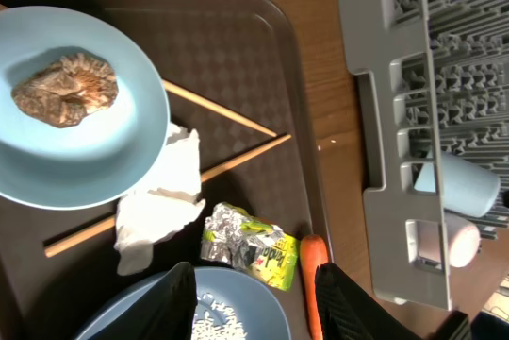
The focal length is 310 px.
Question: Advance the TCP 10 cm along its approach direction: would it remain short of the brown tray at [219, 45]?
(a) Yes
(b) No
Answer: a

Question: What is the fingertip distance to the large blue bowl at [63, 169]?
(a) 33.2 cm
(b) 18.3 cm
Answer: b

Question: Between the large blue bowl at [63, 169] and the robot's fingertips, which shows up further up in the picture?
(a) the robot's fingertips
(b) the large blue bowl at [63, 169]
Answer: b

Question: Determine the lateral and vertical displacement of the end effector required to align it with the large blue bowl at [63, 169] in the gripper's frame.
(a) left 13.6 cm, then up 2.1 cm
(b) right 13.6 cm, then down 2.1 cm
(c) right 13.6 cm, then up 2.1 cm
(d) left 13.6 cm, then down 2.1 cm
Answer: d

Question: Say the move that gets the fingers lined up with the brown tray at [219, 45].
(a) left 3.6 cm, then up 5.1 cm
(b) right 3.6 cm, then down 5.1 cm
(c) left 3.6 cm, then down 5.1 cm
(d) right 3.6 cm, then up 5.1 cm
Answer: a

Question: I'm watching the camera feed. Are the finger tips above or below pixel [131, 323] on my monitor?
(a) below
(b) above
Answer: b

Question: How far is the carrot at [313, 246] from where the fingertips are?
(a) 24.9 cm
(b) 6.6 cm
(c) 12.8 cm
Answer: a

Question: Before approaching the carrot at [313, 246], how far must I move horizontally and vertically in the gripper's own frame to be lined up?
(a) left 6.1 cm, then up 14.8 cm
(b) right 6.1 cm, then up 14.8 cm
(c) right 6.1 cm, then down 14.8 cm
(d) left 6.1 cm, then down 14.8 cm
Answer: c

